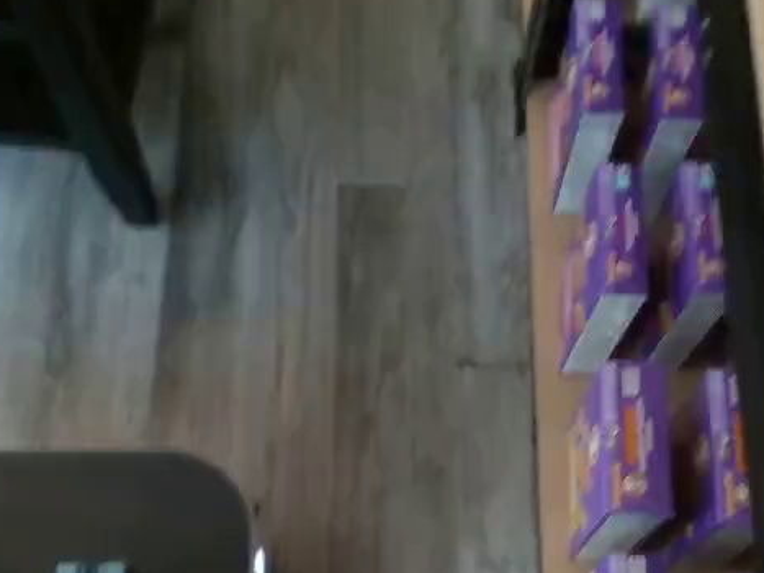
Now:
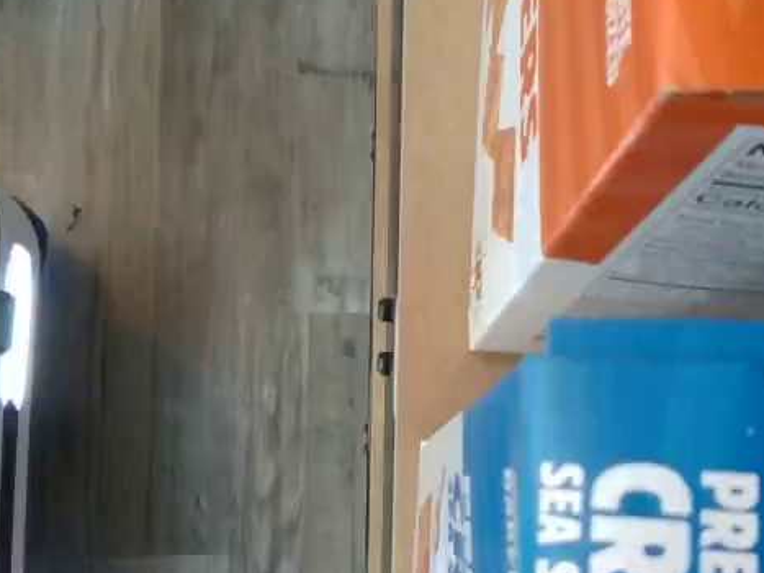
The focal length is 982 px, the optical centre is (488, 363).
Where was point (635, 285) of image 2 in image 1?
out of view
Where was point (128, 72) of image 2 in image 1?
[305, 375]
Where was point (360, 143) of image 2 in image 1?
[516, 430]
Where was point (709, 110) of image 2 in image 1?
out of view
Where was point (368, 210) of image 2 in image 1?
[527, 493]
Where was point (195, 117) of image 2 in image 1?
[365, 412]
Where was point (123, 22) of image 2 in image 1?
[301, 331]
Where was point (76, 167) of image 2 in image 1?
[256, 464]
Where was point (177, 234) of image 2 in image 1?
[349, 524]
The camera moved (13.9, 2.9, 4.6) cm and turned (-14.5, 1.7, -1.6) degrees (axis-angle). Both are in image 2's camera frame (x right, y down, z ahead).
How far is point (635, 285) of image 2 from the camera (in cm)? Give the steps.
Match in image 1: out of view, so can't triangulate
Estimated depth ~ 20.9 cm
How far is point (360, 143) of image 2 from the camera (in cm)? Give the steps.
Match in image 1: (516, 430)
Lens distortion: small
Corrected for the turn = (516, 430) rotated by (14.5, -1.7, 1.6) degrees = (489, 180)
Shift in x = 489 - 360 = 129 px
Pixels from centre = 489 - 488 = 1 px
Depth = (focal length * move right - pixels from centre * move ahead) / shift = (982 * 13.9 - 1 * 4.6) / 129 = (13649.8 - 4.6) / 129 = 13645.2 / 129 = 105.8 cm
